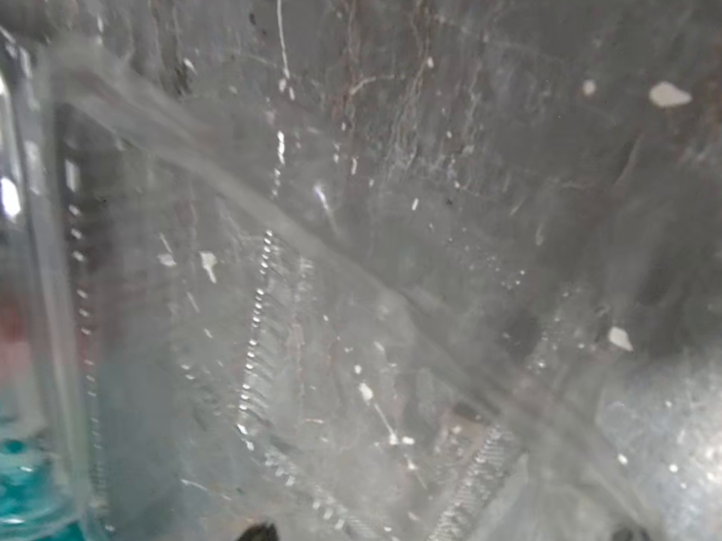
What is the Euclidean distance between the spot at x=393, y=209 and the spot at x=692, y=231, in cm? Roughly 7.3 centimeters.
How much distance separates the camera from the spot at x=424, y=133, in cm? Roughly 12.1 centimeters.
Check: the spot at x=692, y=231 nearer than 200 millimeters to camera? Yes.
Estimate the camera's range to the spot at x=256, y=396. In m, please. Roughly 0.210 meters.
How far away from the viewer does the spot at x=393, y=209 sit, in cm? Roughly 13.5 centimeters.
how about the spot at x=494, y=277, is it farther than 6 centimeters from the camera Yes.
